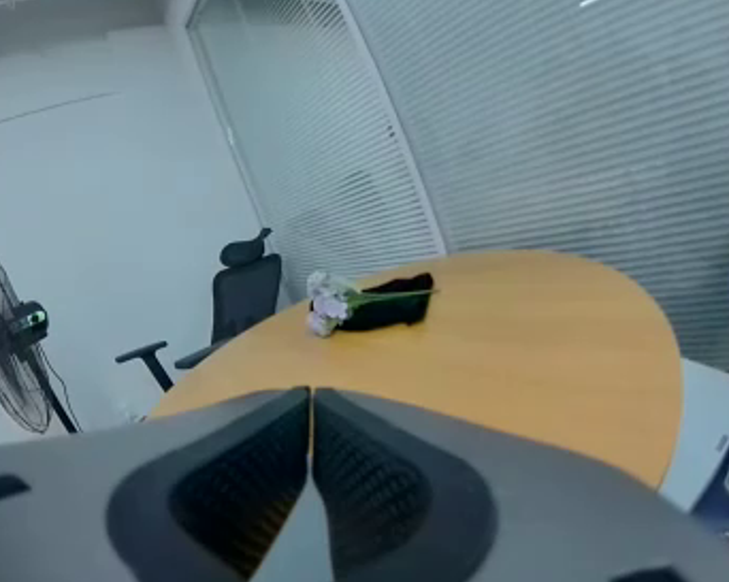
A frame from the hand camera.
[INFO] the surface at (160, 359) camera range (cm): 155.8
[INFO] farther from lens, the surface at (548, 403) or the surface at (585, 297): surface at (585, 297)
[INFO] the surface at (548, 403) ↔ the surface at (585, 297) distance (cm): 25.3
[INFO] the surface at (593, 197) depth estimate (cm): 67.0
